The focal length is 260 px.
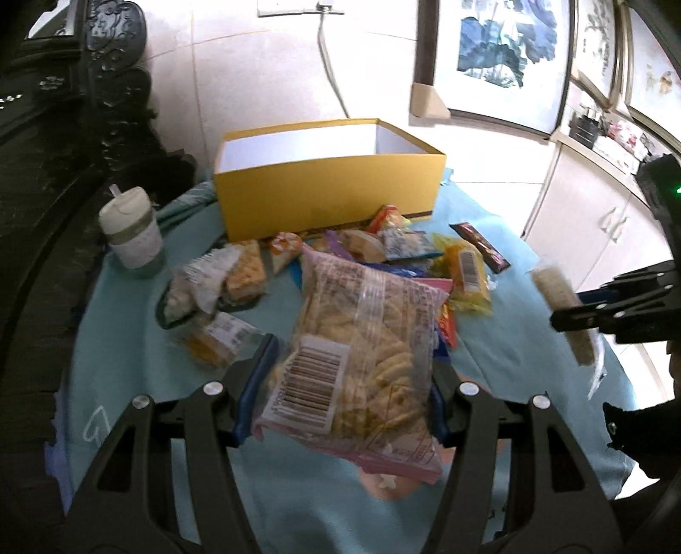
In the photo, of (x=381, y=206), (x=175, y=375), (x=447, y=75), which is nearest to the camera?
(x=175, y=375)

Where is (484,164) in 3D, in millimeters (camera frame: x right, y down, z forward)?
(471, -347, 709)

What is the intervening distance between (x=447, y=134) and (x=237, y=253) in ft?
2.081

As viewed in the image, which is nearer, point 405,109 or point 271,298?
point 271,298

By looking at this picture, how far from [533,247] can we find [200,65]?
142.6cm

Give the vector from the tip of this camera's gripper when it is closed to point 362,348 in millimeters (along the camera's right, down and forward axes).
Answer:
(8, -8, -44)

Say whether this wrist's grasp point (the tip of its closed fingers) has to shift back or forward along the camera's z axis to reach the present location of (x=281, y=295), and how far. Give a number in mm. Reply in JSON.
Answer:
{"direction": "forward", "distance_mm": 167}

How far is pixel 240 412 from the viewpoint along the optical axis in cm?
6.5

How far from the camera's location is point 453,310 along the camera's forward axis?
27.9 centimetres

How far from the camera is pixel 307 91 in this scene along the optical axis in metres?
0.446

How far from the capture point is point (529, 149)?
0.705 meters

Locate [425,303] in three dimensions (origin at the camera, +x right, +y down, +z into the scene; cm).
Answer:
(3.6, 1.3, 10.5)

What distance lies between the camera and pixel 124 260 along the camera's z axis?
0.270 metres

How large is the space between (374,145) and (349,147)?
59 mm

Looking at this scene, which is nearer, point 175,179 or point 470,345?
point 470,345

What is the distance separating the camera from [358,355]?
8.5 cm

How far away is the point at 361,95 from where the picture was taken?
48.2 centimetres

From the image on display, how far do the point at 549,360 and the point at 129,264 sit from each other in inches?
21.85

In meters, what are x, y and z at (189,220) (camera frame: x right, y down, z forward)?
(-0.259, -0.088, 0.393)

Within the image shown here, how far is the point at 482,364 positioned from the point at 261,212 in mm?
314

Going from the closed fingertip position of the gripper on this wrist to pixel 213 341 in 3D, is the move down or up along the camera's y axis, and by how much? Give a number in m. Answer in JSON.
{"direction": "down", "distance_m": 0.030}

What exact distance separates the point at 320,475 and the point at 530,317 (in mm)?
303

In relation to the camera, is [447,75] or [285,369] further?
[447,75]

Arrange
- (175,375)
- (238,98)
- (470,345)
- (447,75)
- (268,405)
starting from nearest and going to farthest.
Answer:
(268,405) → (175,375) → (470,345) → (238,98) → (447,75)

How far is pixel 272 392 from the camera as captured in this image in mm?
75

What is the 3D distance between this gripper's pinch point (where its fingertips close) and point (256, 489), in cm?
15.0

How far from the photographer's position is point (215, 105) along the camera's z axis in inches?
15.97
